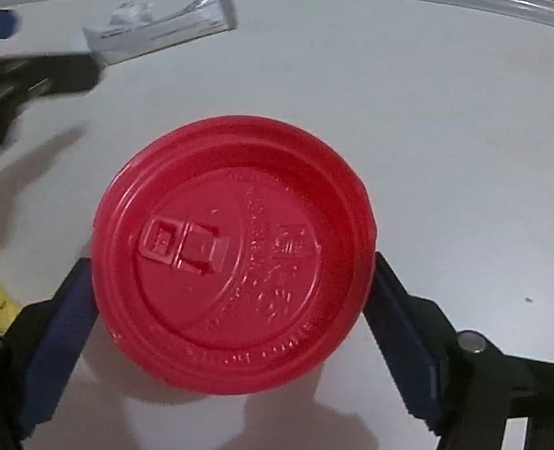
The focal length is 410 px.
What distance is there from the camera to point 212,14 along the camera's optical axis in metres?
0.228

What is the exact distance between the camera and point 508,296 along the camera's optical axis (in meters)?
0.148

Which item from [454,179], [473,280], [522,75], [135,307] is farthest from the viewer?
[522,75]

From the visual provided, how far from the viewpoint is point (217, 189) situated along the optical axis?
0.119 m

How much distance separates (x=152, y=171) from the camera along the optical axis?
0.113 m

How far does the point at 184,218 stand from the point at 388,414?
3.94 inches

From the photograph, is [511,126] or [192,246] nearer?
[192,246]

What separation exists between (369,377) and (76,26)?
27.4cm

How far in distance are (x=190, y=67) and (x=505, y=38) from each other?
0.205m

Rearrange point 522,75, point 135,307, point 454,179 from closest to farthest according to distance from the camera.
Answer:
point 135,307 < point 454,179 < point 522,75

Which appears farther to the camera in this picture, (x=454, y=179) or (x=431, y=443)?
(x=454, y=179)

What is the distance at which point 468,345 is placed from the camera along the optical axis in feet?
0.266

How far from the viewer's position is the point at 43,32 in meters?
0.231

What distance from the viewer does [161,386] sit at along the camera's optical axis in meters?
0.138

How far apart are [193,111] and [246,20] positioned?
3.10 inches

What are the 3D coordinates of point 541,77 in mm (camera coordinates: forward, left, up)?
(200, -168, 82)

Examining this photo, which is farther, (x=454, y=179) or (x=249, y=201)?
(x=454, y=179)

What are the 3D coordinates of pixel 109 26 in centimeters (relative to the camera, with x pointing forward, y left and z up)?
(22.9, 11.1, 13.1)

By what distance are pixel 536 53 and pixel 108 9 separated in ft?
0.981

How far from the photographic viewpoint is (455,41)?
213mm

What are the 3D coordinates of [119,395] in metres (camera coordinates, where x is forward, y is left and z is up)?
(0.136, 0.057, -0.067)

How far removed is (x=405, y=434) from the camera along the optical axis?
0.128m

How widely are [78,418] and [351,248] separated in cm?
11.9
